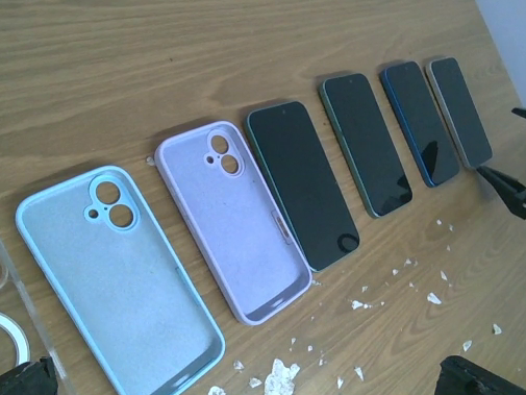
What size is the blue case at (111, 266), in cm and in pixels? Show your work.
Physical size ≈ 15.2 cm
Endpoints: (62, 183), (184, 390)
Size in pixels = √((184 − 62)² + (390 − 183)²) = 240 px
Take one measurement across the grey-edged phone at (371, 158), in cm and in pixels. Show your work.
Physical size ≈ 14.4 cm
Endpoints: (339, 77), (392, 210)
Size in pixels = √((392 − 339)² + (210 − 77)²) = 143 px
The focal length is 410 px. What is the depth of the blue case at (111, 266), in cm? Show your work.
Distance from the camera = focal length × physical size / size in pixels = 410 × 15.2 / 240 = 26.0 cm
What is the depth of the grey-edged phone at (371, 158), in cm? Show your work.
Distance from the camera = focal length × physical size / size in pixels = 410 × 14.4 / 143 = 41.3 cm
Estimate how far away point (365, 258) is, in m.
0.388
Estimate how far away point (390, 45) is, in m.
0.486
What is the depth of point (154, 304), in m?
0.270
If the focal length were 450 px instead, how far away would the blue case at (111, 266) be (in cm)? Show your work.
Distance from the camera = focal length × physical size / size in pixels = 450 × 15.2 / 240 = 28.5 cm
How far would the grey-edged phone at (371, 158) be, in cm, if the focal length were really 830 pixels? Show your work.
Distance from the camera = focal length × physical size / size in pixels = 830 × 14.4 / 143 = 83.6 cm
